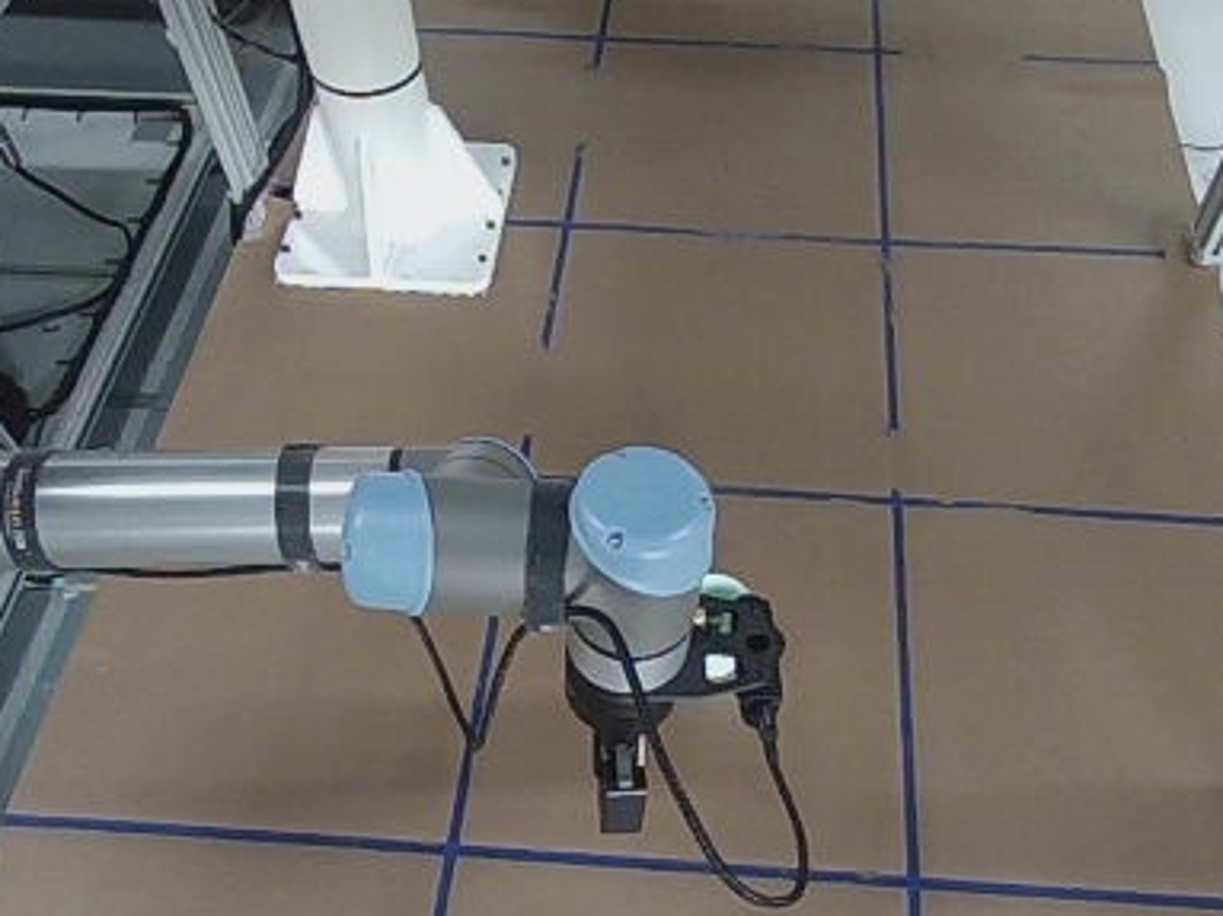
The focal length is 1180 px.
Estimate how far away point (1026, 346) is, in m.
1.373
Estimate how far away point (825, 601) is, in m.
1.172
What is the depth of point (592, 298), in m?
1.409
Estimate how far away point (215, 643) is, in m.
1.143
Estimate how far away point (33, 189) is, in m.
2.530
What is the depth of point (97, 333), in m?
2.343
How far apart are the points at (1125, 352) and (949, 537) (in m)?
0.351
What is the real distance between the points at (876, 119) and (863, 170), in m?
0.114
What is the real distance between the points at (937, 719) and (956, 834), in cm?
11.0
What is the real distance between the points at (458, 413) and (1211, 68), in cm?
134.8
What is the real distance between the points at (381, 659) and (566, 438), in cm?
31.9
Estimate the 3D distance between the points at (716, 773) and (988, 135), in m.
0.992
